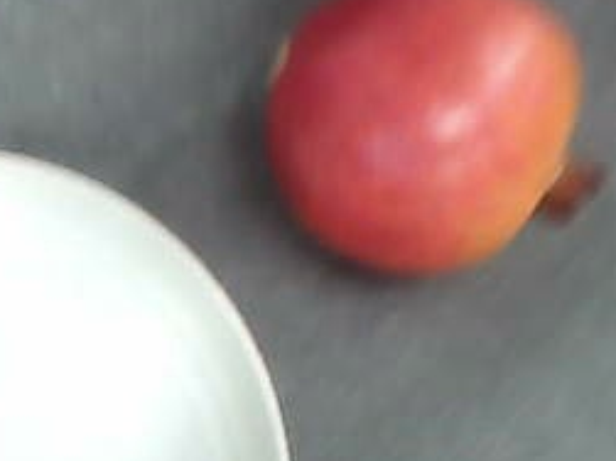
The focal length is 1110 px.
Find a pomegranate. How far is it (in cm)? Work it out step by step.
Location: (425, 91)
Edge pixels: (286, 194), (572, 37)
Span in pixels = √((572 - 286)² + (194 - 37)²) = 326 px
Physical span ≈ 8.2 cm
Depth = focal length · physical span / span in pixels = 1110 · 8.2 / 326 = 27.9 cm
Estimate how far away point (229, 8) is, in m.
0.36
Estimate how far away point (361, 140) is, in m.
0.28
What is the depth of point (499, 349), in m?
0.33
